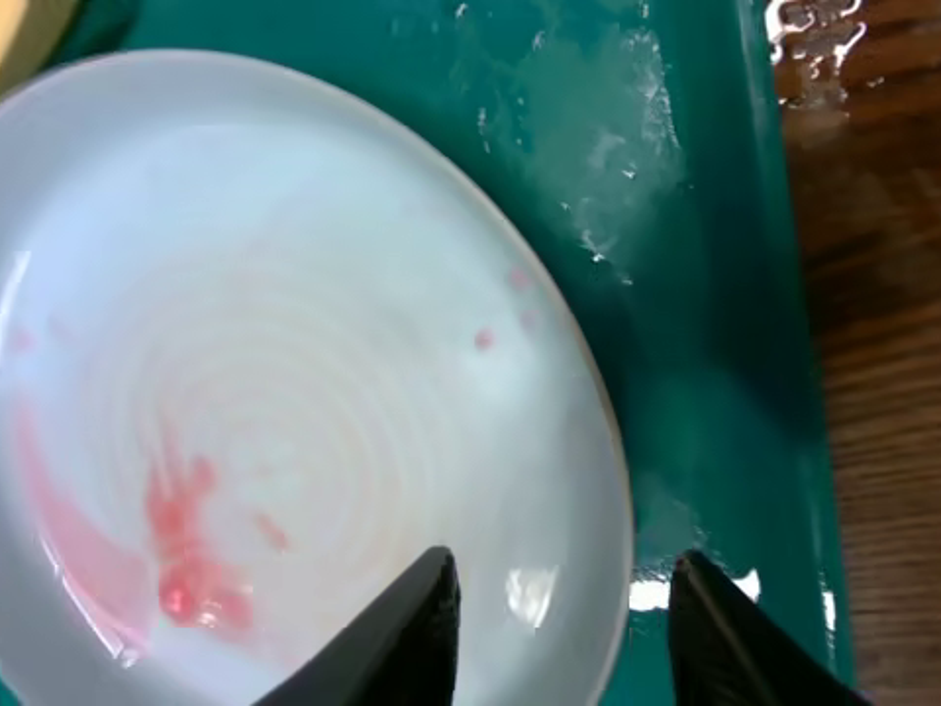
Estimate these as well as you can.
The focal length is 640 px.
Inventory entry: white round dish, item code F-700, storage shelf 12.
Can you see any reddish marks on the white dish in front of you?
Yes, there are reddish smears and spots on the white dish.
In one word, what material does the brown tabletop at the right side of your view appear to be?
Wood
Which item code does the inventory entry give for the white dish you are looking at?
Item code F-700
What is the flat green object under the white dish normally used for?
It is a tray, normally used for carrying or serving food and dishes.
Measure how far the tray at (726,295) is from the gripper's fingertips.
6.6 centimetres
